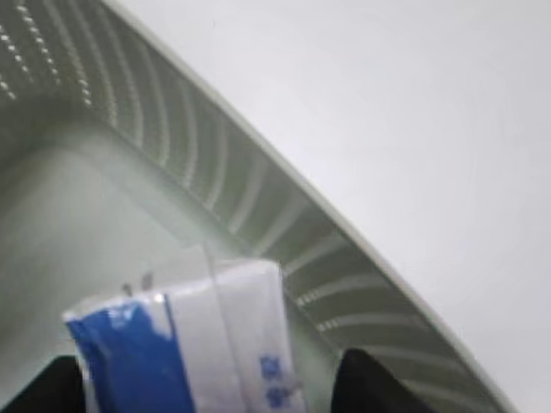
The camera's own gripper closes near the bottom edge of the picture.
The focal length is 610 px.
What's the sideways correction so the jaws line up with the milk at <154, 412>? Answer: left: 0.4 in
